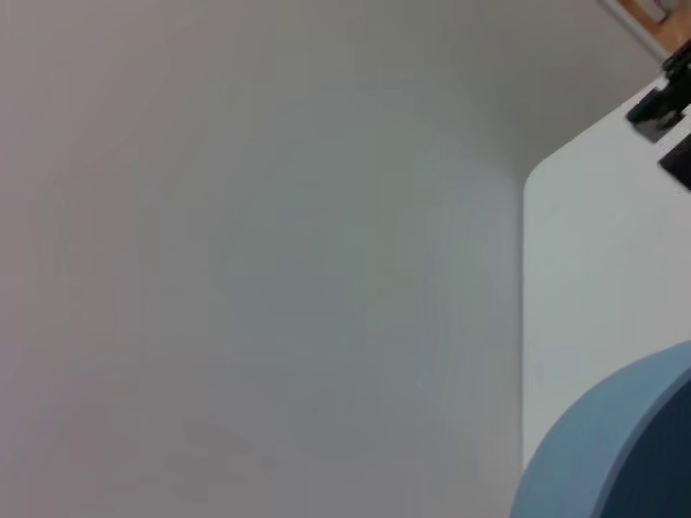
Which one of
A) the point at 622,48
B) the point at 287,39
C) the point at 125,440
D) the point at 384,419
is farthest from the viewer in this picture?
the point at 622,48

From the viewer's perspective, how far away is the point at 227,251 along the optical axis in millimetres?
424

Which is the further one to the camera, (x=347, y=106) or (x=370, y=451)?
(x=347, y=106)

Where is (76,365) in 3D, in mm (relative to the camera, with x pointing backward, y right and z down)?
(-341, -135, 53)

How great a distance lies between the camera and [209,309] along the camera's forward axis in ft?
1.305

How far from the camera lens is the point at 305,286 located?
0.447 m

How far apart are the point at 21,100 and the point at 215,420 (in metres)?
0.221

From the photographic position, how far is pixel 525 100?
2.320ft

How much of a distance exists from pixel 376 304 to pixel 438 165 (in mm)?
180

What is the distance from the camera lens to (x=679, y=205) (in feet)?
1.589

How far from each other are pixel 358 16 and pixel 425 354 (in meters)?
0.337

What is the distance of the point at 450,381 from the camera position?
0.481m

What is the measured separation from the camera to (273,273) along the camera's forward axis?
0.436 m

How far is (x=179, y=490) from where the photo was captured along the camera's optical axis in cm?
33.4

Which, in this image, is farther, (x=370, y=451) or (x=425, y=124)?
(x=425, y=124)

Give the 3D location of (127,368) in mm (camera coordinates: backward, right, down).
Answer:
(-354, -113, 57)

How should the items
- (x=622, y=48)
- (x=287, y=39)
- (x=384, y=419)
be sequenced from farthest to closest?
(x=622, y=48) > (x=287, y=39) > (x=384, y=419)

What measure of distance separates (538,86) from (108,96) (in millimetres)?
477

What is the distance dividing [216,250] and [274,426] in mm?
117

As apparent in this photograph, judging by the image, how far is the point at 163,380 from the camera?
0.361 meters

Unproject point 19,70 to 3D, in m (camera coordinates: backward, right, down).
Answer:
(-0.403, -0.193, -0.116)

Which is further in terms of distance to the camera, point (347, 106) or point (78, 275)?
point (347, 106)

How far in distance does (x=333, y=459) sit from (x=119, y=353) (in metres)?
0.138
